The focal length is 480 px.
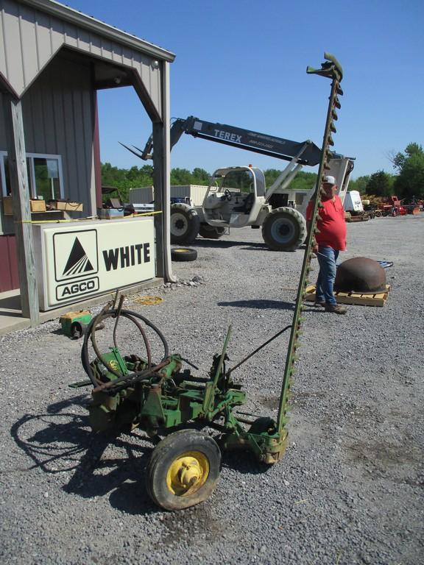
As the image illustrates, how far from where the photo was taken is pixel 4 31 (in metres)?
5.55

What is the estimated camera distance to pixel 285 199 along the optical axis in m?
15.9

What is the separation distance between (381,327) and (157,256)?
4.46 m

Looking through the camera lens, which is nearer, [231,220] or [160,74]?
[160,74]

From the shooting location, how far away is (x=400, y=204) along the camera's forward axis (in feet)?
119

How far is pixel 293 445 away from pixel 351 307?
4.29 metres

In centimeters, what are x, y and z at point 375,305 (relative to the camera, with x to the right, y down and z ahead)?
(259, 37, 751)

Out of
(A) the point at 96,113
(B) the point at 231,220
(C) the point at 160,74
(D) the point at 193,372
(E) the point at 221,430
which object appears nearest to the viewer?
(E) the point at 221,430

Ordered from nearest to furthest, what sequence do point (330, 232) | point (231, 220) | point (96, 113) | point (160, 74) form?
point (330, 232) < point (160, 74) < point (96, 113) < point (231, 220)

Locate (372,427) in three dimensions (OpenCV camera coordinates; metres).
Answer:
(1.29, 1.16, 3.81)

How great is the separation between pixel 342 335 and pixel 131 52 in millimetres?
5581

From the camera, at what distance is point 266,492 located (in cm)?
302

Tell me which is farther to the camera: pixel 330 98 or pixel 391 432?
pixel 391 432

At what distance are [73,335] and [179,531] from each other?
3.62 metres

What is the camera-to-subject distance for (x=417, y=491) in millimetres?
3023

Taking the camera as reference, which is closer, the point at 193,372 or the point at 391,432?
the point at 391,432

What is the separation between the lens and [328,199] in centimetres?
670

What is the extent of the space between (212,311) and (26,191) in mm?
3065

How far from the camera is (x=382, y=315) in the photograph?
7023mm

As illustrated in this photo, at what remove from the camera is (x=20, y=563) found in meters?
2.42

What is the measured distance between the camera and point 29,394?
14.1ft

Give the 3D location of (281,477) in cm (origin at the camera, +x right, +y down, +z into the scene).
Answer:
(46, 130, 317)

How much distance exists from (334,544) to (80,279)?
5403 millimetres
